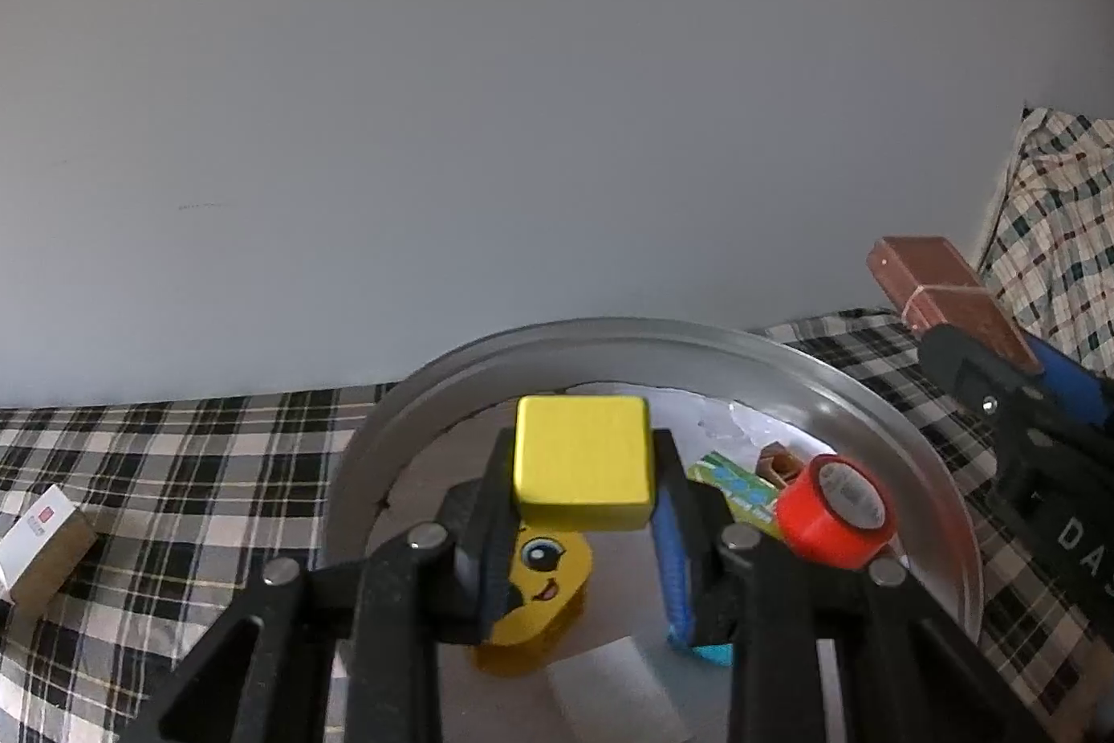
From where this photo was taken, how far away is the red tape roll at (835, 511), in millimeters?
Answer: 170mm
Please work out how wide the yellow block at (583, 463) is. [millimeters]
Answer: 29mm
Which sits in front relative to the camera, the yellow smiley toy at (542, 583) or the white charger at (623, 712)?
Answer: the white charger
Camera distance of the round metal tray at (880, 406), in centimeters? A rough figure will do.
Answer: 22cm
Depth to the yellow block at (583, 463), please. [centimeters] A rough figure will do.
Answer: 10cm
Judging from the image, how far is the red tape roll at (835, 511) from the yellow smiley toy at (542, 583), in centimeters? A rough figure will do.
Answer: 12cm
